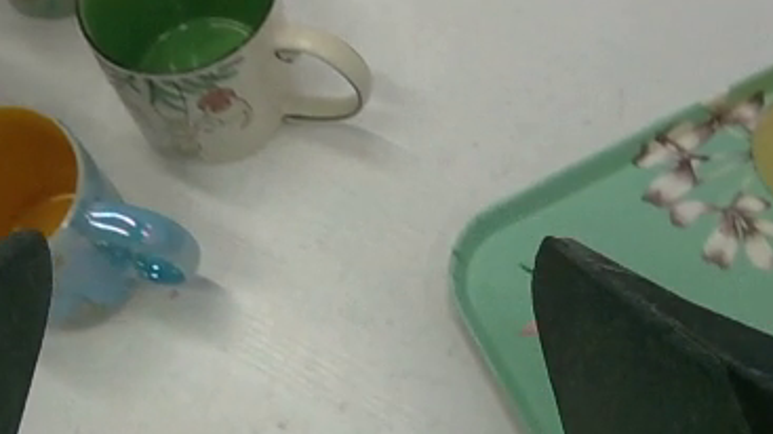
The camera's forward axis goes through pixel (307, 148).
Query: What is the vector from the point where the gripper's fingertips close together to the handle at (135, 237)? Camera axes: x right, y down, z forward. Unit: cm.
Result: [-7.4, 2.1, 22.4]
